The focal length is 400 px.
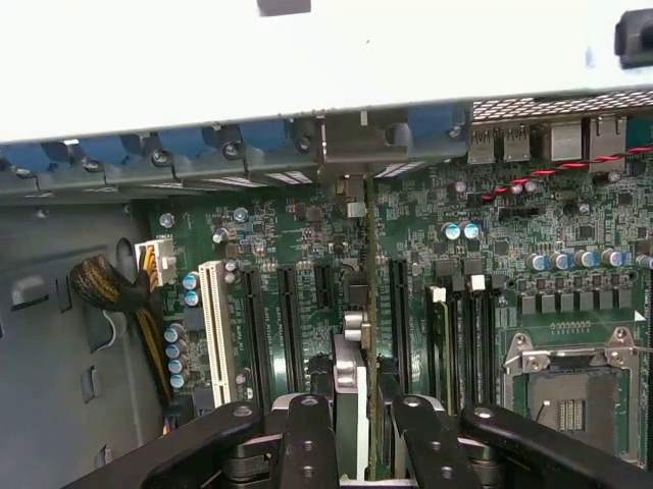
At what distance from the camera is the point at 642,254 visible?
0.712 ft

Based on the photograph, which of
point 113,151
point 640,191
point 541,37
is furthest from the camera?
point 640,191

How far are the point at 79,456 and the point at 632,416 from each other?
0.285 m

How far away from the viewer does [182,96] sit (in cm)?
7.0

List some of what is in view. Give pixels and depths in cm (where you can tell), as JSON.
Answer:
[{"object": "gpu", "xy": [352, 409]}, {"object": "processor socket", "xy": [571, 391], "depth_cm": 22.5}]

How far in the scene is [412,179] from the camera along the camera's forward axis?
0.711 feet

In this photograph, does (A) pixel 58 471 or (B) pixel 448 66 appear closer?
(B) pixel 448 66

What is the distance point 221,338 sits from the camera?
8.54 inches

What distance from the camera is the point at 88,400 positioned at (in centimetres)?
17.3

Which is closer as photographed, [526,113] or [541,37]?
[541,37]

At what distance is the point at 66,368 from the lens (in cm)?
16.1

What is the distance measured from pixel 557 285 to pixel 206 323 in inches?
7.59

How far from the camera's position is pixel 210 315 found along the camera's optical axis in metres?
0.214

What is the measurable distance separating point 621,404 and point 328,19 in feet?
0.872

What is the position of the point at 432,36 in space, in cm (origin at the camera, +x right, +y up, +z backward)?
(1.8, 3.6, -6.7)

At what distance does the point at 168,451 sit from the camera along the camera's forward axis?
0.086 m

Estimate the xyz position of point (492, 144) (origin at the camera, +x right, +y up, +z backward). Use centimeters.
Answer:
(8.3, 5.2, -19.8)

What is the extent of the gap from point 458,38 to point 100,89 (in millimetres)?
62
